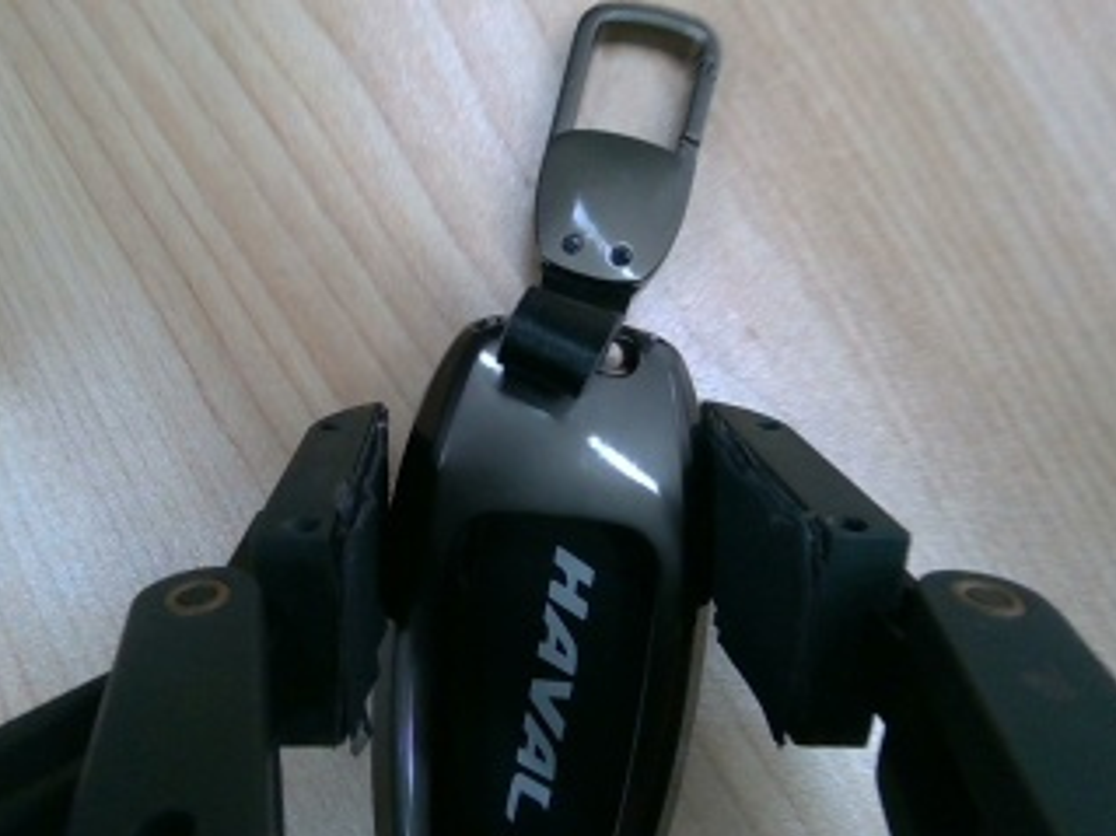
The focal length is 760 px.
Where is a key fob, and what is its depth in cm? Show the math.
Position in the image: (544, 575)
Edge pixels: (386, 575), (704, 593)
Size in the image = sqrt((704 - 386)**2 + (593 - 575)**2) = 319 px
Actual size ~ 3.5 cm
Depth = focal length * actual size / size in the image = 760 * 3.5 / 319 = 8.3 cm
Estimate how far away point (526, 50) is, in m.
0.114
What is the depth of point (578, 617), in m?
0.079
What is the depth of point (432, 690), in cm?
8.2
